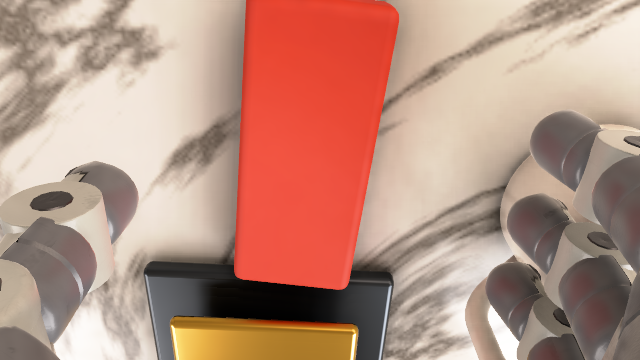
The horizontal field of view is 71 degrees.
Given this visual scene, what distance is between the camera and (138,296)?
0.880 ft

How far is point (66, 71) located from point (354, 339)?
0.193m

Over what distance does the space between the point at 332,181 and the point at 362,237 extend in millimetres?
57

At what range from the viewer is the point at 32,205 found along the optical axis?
12.3 centimetres

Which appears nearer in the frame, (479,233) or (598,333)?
(598,333)

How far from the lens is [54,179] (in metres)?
0.233

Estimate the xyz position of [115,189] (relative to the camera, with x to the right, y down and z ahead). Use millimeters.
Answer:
(-66, 3, 144)

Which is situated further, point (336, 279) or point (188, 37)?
point (336, 279)

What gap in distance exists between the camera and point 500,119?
0.215 meters

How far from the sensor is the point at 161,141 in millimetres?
223

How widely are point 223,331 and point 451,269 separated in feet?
0.427

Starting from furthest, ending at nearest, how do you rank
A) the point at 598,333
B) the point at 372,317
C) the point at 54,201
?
1. the point at 372,317
2. the point at 54,201
3. the point at 598,333

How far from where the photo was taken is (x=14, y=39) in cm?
20.2

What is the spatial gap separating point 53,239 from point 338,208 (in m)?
0.122

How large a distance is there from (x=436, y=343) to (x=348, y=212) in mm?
128

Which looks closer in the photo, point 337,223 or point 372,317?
point 337,223

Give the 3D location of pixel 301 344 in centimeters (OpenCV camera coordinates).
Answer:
(-1.0, 8.7, 23.7)

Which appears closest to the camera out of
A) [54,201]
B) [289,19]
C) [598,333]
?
[598,333]

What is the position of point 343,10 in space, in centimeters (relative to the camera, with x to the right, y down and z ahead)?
(0.9, -6.4, 17.0)

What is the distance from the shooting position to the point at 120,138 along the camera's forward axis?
8.75 inches

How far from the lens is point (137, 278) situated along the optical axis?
0.860 ft

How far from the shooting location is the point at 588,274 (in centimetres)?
11.9

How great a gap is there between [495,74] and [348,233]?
100mm
